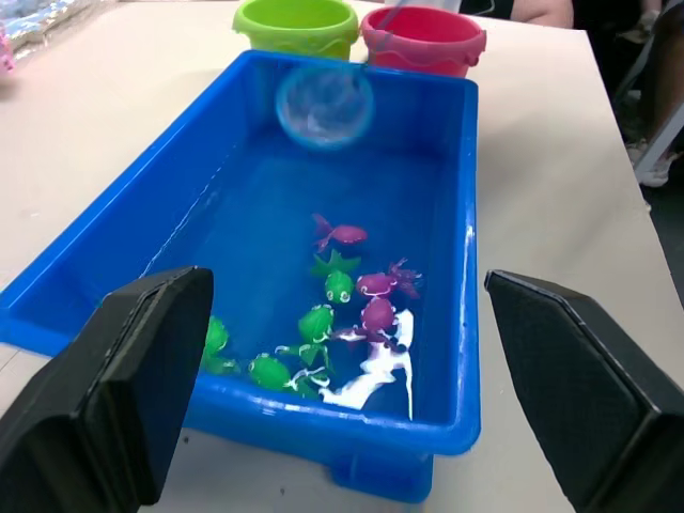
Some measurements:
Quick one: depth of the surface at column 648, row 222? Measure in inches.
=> roughly 13.0 in
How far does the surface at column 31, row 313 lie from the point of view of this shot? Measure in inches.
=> roughly 6.7 in
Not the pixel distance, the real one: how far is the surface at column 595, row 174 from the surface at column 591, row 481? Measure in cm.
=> roughly 37.9 cm
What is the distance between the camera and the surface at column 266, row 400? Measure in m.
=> roughly 0.143 m
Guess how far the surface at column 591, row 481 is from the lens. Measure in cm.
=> roughly 6.4 cm
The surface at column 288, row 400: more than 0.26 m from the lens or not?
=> no
